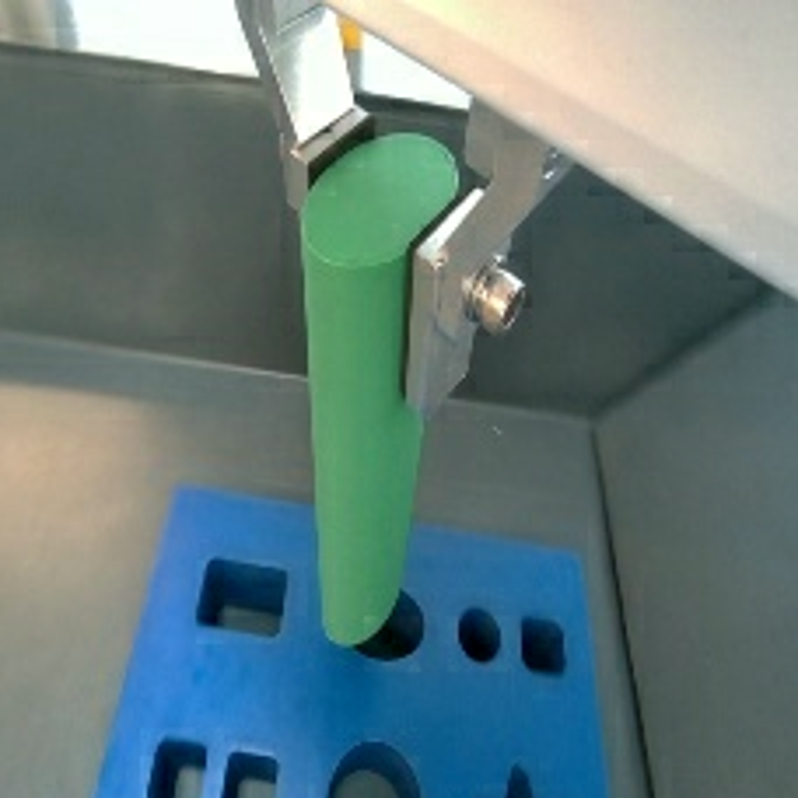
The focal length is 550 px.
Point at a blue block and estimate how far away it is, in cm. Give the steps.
Location: (211, 698)
Endpoints: (124, 693), (593, 693)
Size in pixels = 593 - 124 = 469 px
Real size ≈ 22.8 cm
Distance = focal length * real size / size in pixels = 550 * 22.8 / 469 = 26.7 cm
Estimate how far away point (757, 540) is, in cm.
29.9
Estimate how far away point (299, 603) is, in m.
0.281
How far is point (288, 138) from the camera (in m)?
0.122
